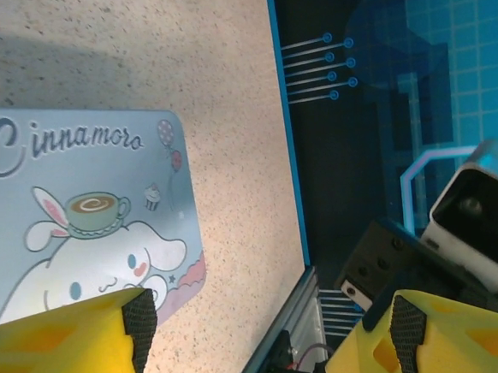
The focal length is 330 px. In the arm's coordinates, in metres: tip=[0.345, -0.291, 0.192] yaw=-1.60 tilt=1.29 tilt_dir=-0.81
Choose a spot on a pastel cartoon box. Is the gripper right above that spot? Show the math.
Pastel cartoon box: at (96, 216)
Spot straight below the gripper: (31, 294)
Gap right in the picture ≈ 0.024 m
Gap up in the picture ≈ 0.037 m
Picture right, in the arm's axes = (cos(yaw), sin(yaw)) = (cos(-1.60), sin(-1.60)) = (-0.029, -1.000)
Picture up, in the arm's axes = (-sin(yaw), cos(yaw)) = (1.000, -0.029)
Move = gap right × picture right + gap up × picture up = 0.024 × (-0.029, -1.000) + 0.037 × (1.000, -0.029) = (0.036, -0.025) m
Target = tip + move = (0.345, -0.291) + (0.036, -0.025) = (0.381, -0.316) m
Distance to move = √(0.036² + (-0.025)²) = 0.044 m
Lined up (within 0.02 m)? 0.044 ≥ 0.02, so no
